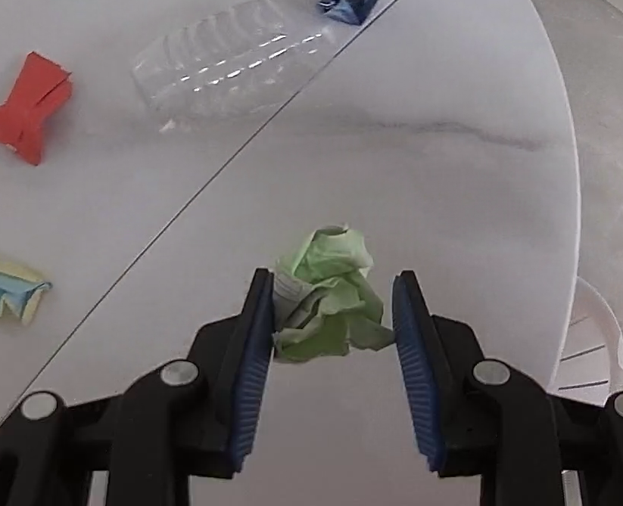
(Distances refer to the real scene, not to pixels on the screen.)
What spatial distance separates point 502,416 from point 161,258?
0.218m

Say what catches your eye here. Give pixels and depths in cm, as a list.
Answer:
- green wad (330, 298): 11.5 cm
- counter (416, 154): 28.4 cm

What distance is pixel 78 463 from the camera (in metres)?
0.072

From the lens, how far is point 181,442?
0.234 feet

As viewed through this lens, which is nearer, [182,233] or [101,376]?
[101,376]

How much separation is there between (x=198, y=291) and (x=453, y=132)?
0.190m

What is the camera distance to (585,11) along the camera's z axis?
140.4 cm

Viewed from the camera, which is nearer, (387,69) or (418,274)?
(418,274)

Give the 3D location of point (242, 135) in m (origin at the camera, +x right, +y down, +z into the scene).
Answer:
(-0.044, -0.073, 0.282)

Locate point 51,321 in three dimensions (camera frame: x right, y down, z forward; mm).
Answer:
(-148, 45, 236)

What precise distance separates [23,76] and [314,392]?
279 millimetres

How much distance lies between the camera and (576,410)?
0.074 m

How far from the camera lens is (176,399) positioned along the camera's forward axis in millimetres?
76

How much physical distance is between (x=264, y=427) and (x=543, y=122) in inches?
10.83

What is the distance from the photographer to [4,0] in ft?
1.045

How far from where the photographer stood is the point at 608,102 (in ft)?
4.126

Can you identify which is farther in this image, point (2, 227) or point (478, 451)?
point (2, 227)

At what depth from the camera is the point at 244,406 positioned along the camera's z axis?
0.272 ft
